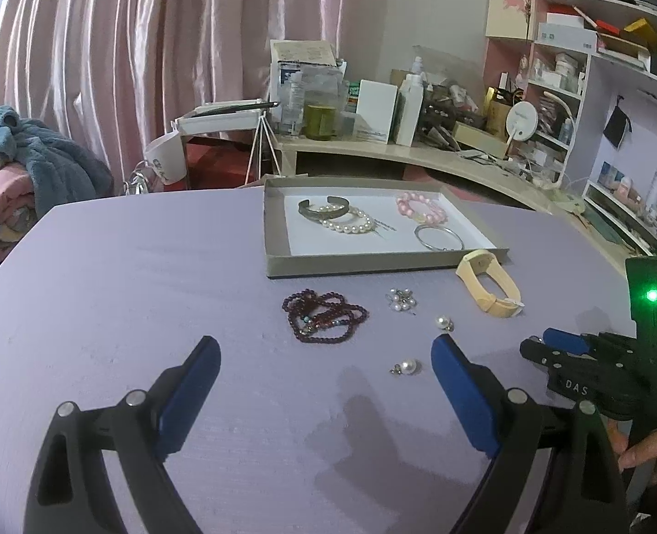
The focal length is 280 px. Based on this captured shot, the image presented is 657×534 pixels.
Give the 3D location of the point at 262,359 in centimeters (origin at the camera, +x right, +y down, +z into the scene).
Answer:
(-4.9, 6.9, 19.8)

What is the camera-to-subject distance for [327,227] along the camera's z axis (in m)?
0.347

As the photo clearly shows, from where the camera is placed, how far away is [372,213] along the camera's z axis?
38.7 centimetres

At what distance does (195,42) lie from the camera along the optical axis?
2.219 ft

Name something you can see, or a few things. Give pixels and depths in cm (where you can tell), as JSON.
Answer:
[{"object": "cluttered desk", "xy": [420, 148], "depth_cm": 81.6}, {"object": "silver bangle", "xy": [438, 238]}, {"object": "dark red bead necklace", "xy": [324, 316]}, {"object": "shallow cardboard tray", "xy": [278, 258], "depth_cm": 25.1}, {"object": "pearl bracelet", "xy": [349, 222]}, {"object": "yellow watch", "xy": [489, 288]}]

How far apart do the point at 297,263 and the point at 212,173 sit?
1.723 ft

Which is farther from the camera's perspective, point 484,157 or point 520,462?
point 484,157

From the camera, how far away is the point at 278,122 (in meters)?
0.689

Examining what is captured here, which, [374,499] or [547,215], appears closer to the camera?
[374,499]

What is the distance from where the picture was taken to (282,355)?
0.669 ft

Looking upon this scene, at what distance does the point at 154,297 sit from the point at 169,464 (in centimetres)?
15.7

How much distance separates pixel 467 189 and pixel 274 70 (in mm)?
664

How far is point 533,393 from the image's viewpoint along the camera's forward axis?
0.181m

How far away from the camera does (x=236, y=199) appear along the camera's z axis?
39.0 cm

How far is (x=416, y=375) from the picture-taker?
0.199 metres

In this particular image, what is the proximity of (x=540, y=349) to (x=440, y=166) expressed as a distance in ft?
2.100

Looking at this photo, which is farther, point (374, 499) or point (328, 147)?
point (328, 147)

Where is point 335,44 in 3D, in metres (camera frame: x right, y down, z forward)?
(0.026, -0.772, 0.760)
